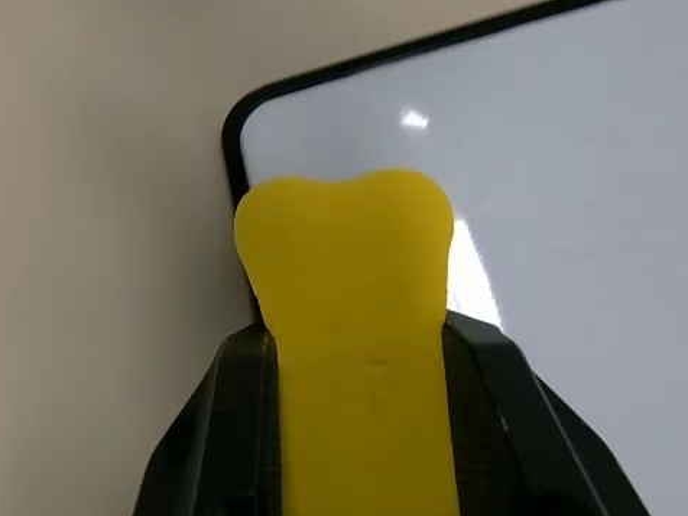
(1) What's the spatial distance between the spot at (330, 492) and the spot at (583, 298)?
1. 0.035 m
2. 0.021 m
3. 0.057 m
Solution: 3
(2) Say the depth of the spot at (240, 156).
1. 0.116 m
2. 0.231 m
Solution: 1
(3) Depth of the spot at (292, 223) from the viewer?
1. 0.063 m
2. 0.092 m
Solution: 2
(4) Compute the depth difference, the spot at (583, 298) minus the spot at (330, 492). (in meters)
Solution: 0.023 m
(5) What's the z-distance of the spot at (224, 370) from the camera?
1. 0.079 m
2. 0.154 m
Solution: 1
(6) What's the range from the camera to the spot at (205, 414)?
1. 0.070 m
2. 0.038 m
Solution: 1
